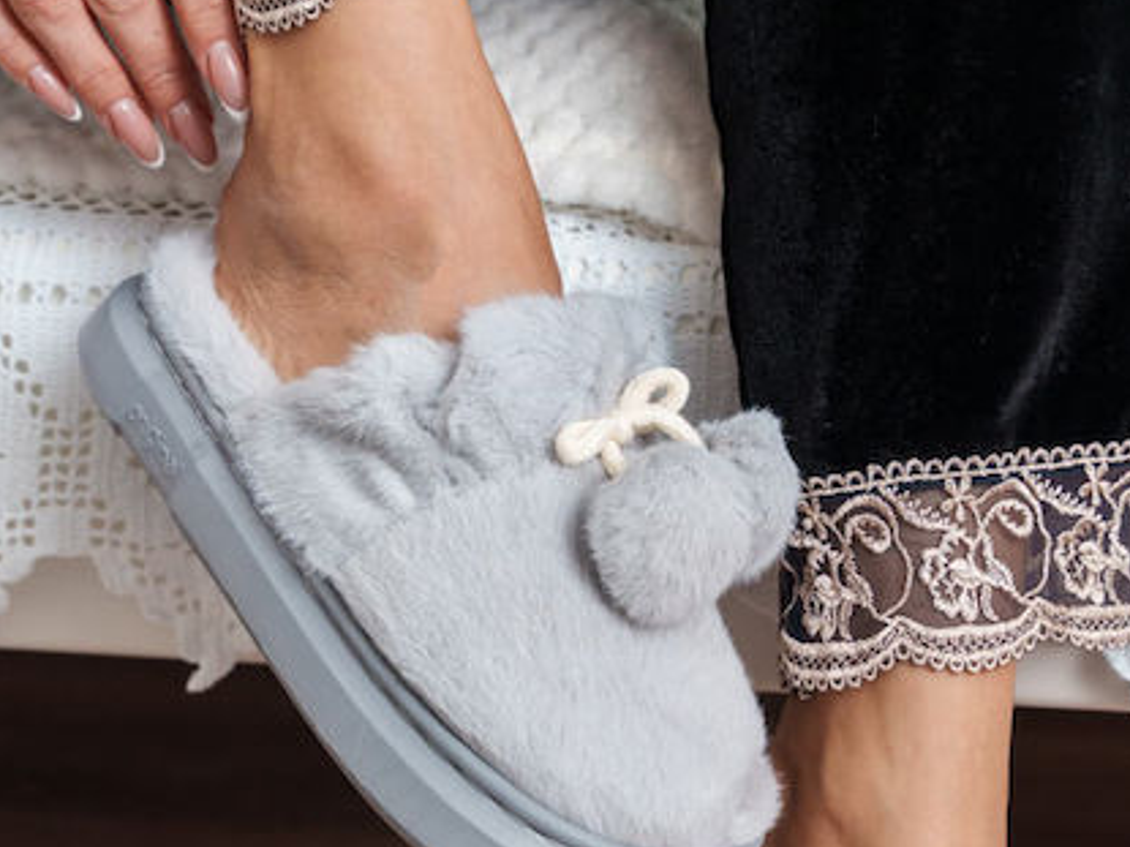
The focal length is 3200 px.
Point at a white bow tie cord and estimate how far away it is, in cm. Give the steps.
Position in the image: (630, 420)
Opposite edges: (559, 458), (687, 388)
Apparent span = sqrt((687 - 559)^2 + (458 - 388)^2) = 146 px
Actual span ≈ 4.1 cm
Distance = focal length * actual span / apparent span = 3200 * 4.1 / 146 = 89.9 cm
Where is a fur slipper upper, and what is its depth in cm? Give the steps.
Position in the image: (526, 537)
Opposite edges: (178, 232), (771, 777)
Apparent span = sqrt((771 - 178)^2 + (777 - 232)^2) = 805 px
Actual span ≈ 22.2 cm
Distance = focal length * actual span / apparent span = 3200 * 22.2 / 805 = 88.2 cm
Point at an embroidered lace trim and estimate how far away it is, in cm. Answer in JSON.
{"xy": [995, 559], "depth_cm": 93.5}
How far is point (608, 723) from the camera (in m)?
0.869
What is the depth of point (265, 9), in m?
0.895
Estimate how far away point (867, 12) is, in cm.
91.7
